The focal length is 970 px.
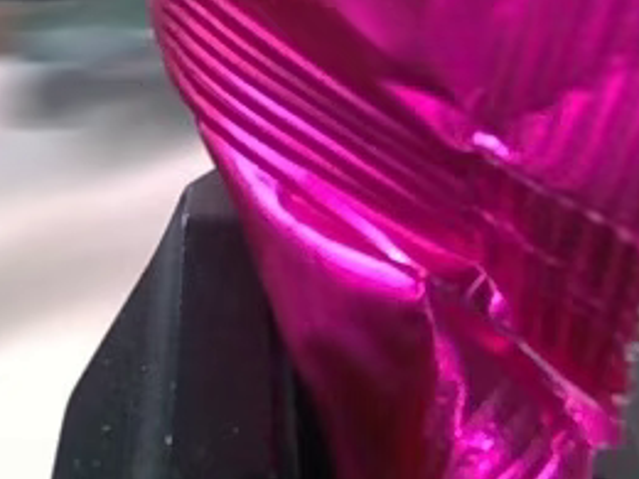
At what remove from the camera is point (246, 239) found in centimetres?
6.8

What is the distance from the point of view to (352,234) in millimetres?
62

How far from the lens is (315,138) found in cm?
6.2

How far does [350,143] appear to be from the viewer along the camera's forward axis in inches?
2.42

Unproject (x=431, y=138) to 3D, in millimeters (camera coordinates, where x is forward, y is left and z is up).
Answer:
(60, -7, 6)

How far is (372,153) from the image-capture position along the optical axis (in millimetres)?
61

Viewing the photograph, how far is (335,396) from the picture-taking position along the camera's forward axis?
6.5 cm

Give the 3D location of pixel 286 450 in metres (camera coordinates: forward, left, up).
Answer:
(0.062, 0.002, -0.013)

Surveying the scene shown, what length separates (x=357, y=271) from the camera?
0.062 metres

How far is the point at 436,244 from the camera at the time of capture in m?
0.061

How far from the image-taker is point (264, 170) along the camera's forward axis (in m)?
0.064
